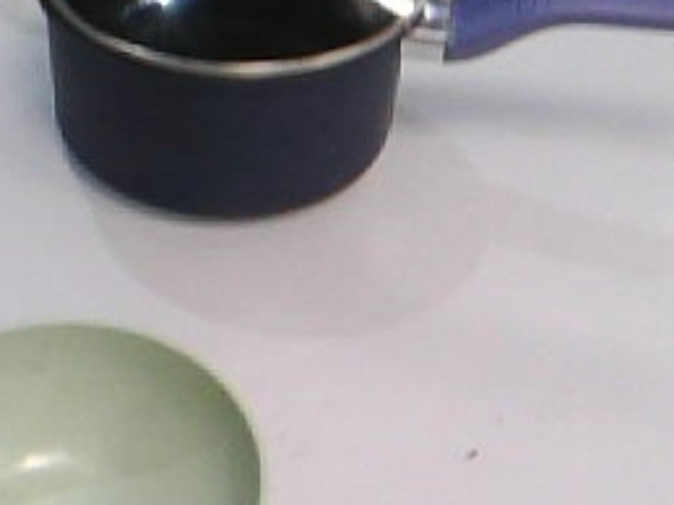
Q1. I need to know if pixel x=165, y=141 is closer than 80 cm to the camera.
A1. Yes

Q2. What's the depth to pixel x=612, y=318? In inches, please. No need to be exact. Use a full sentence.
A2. From the viewpoint of this photo, pixel x=612, y=318 is 22 in away.

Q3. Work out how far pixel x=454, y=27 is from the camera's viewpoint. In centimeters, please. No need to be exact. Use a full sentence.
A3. The range from the camera to pixel x=454, y=27 is 57 cm.

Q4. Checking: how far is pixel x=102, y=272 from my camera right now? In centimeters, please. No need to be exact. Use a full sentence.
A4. Looking through the camera, pixel x=102, y=272 is about 53 cm away.

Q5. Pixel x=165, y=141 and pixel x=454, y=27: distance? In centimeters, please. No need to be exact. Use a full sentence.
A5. The segment joining pixel x=165, y=141 and pixel x=454, y=27 has a length of 14 cm.

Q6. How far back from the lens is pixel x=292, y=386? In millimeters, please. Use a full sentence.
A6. The distance between the lens and pixel x=292, y=386 is 501 mm.

